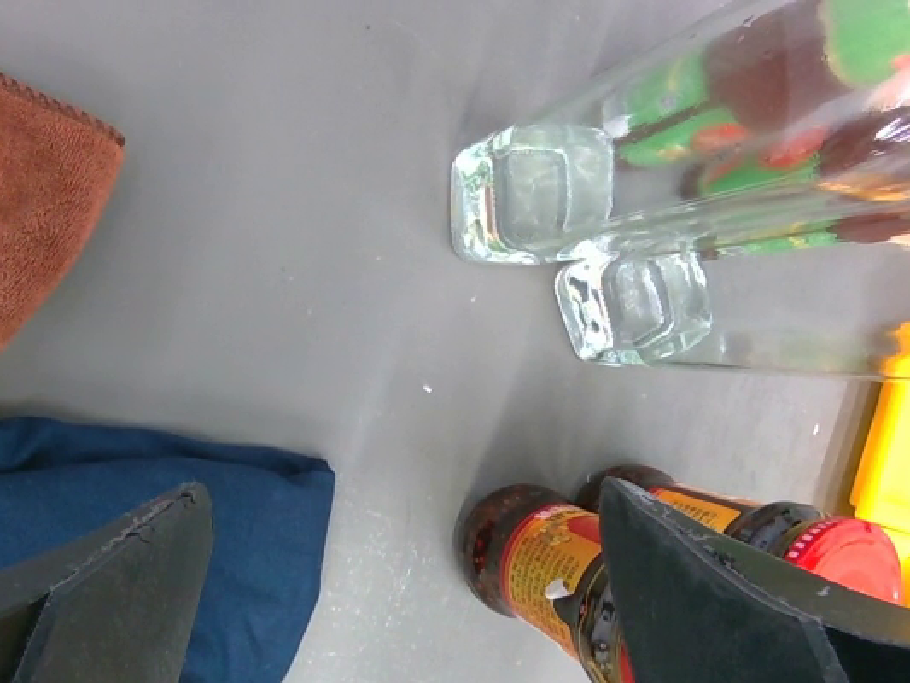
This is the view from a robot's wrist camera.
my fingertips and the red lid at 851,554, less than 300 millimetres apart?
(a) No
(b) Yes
b

